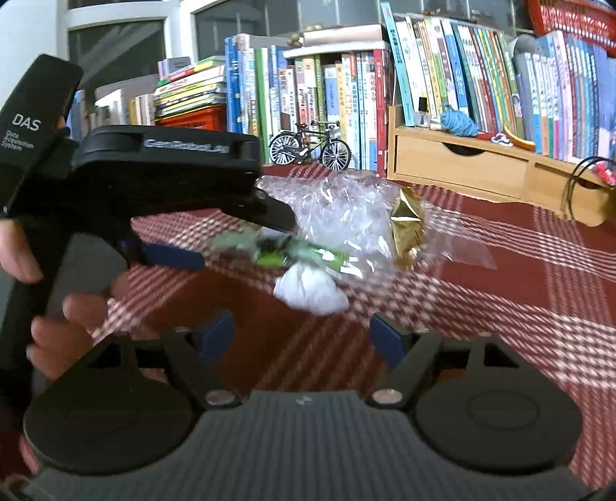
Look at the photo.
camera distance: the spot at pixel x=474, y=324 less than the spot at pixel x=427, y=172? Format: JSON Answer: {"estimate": true}
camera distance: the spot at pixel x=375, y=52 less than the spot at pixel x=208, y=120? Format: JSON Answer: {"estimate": true}
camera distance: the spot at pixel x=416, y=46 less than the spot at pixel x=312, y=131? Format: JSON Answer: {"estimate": true}
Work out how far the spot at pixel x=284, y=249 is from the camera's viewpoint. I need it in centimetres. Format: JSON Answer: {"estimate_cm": 22.7}
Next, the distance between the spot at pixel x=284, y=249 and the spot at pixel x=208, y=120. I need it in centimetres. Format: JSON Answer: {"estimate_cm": 49.6}
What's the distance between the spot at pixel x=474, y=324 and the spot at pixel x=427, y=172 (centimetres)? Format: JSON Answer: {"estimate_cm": 32.9}
